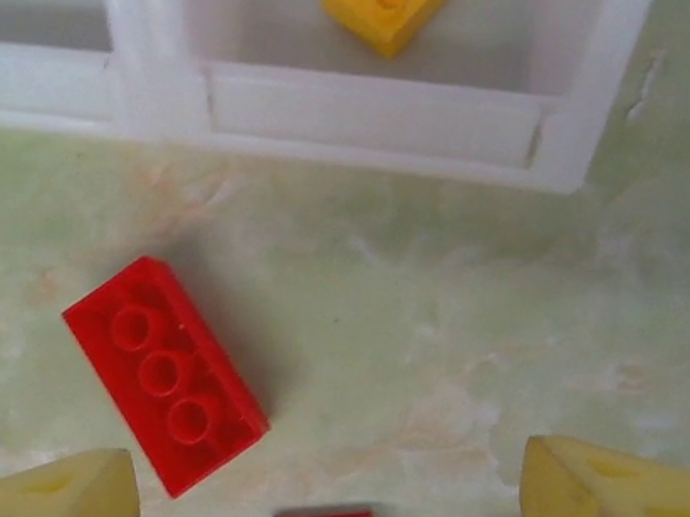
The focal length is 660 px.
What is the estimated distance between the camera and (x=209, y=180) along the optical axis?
220 millimetres

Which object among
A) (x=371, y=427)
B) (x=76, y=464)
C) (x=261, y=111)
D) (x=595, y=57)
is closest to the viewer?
(x=76, y=464)

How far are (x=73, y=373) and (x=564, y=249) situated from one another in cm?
16.6

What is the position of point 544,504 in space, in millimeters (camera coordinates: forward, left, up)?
(88, -26, -32)

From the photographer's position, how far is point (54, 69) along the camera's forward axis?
181mm

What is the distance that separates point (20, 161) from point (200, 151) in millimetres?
65

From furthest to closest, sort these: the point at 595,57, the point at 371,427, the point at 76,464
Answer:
the point at 371,427 > the point at 595,57 > the point at 76,464

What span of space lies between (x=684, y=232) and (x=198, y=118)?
155 millimetres

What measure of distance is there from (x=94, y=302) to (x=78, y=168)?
55 millimetres

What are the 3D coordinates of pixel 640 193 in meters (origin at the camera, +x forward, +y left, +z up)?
(0.212, -0.095, 0.021)

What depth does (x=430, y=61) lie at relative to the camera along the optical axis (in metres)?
0.218

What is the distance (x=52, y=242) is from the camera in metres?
0.221

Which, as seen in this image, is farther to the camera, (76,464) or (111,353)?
(111,353)

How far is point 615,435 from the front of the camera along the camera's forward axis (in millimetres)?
205

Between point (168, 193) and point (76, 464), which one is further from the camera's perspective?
point (168, 193)

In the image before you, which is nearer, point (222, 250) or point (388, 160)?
point (388, 160)

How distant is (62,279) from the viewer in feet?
0.719

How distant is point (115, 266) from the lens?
0.219 m

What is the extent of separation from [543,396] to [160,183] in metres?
0.143

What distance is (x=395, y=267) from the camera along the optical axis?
0.702 feet

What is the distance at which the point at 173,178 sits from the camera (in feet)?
0.725

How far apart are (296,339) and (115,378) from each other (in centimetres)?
5.7

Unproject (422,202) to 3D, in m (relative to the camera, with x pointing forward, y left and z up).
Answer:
(0.216, -0.025, 0.019)
